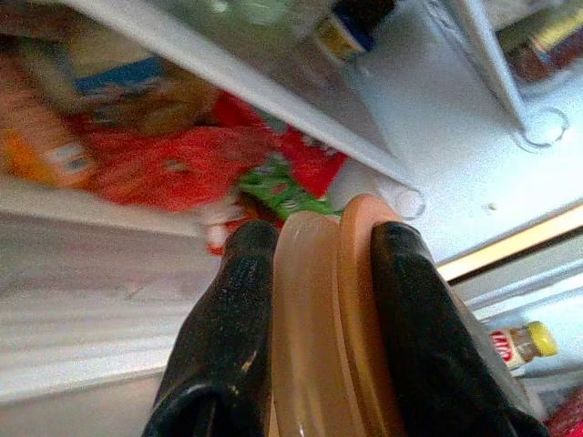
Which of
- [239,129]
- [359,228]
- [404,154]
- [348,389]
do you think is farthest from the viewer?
[404,154]

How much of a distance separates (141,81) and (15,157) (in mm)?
116

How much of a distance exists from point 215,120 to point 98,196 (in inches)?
5.28

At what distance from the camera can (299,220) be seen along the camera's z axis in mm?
101

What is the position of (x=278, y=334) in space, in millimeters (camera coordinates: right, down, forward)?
(-3, 23, 72)

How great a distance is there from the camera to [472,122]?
458mm

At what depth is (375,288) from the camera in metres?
0.076

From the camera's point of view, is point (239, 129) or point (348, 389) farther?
point (239, 129)

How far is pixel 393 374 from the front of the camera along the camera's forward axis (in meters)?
0.064

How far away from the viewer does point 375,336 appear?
0.069 m

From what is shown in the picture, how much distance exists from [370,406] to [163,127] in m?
0.340

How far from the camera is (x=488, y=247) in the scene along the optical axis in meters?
0.445

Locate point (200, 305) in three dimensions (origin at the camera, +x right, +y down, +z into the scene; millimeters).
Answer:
(-17, 16, 66)

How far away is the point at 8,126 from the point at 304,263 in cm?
29.6

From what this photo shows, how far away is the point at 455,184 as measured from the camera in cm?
46.8

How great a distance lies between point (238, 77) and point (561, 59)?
1.086 ft

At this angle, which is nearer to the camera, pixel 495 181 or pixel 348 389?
pixel 348 389

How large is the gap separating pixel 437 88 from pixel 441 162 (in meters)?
0.097

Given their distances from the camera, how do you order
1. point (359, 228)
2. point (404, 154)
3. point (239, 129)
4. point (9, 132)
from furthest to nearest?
1. point (404, 154)
2. point (239, 129)
3. point (9, 132)
4. point (359, 228)

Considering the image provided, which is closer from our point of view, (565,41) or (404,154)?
(565,41)

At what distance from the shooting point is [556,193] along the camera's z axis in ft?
1.350

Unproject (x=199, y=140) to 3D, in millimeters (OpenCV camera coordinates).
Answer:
(-91, -74, 355)

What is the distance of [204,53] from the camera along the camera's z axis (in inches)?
9.71
